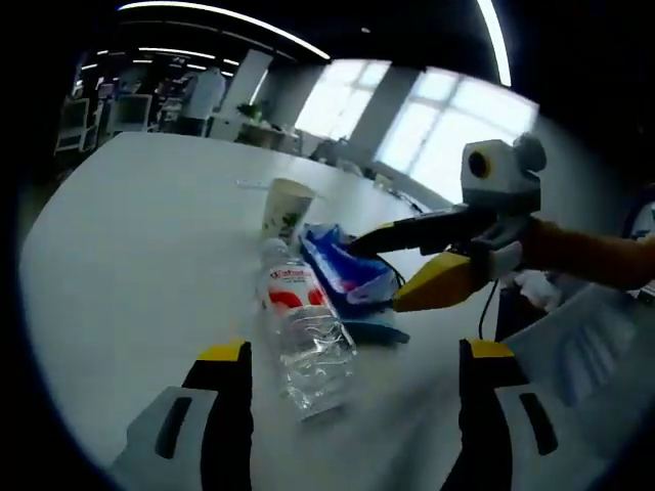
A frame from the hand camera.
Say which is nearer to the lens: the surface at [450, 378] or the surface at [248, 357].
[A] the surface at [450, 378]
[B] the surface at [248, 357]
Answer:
[B] the surface at [248, 357]
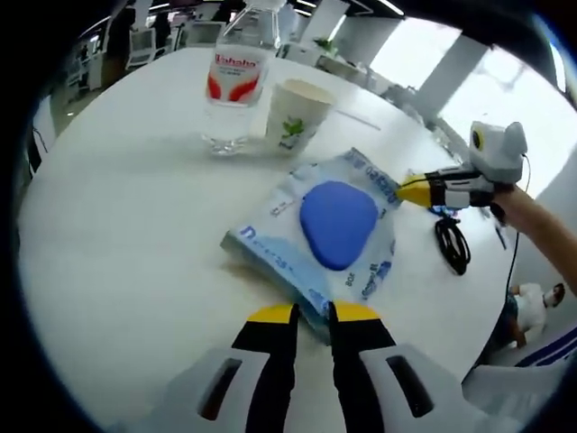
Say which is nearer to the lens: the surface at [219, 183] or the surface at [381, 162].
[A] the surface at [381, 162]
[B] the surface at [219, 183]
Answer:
[B] the surface at [219, 183]
